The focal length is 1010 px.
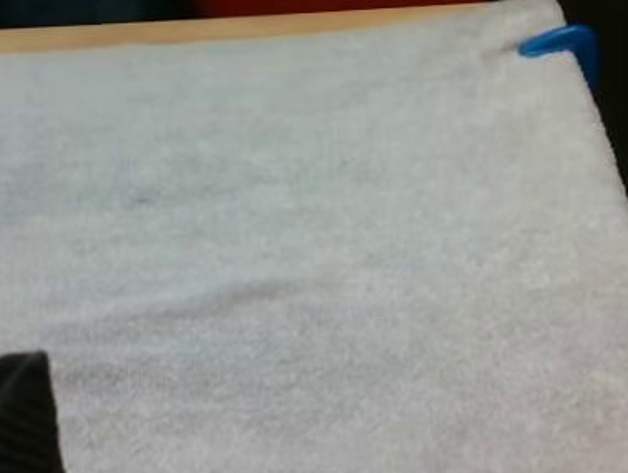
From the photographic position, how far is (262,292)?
54.3cm

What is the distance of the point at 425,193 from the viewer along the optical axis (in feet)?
1.96

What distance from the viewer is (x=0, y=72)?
0.73 metres

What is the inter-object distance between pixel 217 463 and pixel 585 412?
0.17 m

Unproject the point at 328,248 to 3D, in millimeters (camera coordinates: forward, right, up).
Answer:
(566, 8, -7)

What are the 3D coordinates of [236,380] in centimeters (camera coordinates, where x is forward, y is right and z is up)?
(49.9, -3.8, -7.1)

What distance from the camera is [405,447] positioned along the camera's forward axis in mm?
464

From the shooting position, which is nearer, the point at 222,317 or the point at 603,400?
the point at 603,400

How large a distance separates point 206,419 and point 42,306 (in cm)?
12.5

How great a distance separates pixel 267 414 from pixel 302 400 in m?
0.02

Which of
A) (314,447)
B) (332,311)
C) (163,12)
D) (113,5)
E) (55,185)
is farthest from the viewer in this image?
(163,12)

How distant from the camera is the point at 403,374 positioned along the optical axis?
1.628 ft

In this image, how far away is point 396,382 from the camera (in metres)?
0.49

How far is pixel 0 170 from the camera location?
64.0 centimetres

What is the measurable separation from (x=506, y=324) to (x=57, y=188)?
28.7 cm

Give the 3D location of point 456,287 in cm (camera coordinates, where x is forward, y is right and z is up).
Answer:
(53.8, 7.6, -2.7)

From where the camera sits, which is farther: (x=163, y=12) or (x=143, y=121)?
(x=163, y=12)

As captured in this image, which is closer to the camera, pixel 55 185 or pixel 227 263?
pixel 227 263

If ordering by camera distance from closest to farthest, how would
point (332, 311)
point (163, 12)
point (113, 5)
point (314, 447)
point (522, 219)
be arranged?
1. point (314, 447)
2. point (332, 311)
3. point (522, 219)
4. point (113, 5)
5. point (163, 12)

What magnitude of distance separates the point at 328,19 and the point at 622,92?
0.43 metres

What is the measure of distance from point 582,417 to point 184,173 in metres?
0.28

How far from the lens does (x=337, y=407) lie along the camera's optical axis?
1.584ft

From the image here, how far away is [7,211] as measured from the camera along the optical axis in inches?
23.93
